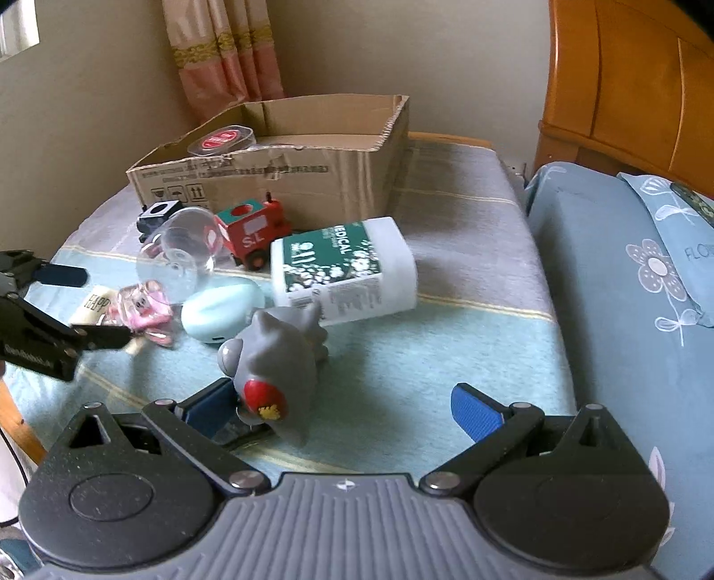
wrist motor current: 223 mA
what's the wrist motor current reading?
223 mA

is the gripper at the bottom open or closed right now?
it's open, with its two blue-tipped fingers spread apart.

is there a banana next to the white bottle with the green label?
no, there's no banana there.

farther from camera: the pale blue case at pixel [221, 307] than the red toy train at pixel [251, 232]? Yes or no?
no

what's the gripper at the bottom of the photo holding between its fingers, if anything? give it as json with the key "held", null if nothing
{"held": null}

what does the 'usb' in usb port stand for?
universal serial bus

which one is more distant the pink curtain at pixel [223, 54] or the blue floral cover at pixel [624, 290]
The pink curtain is deeper.

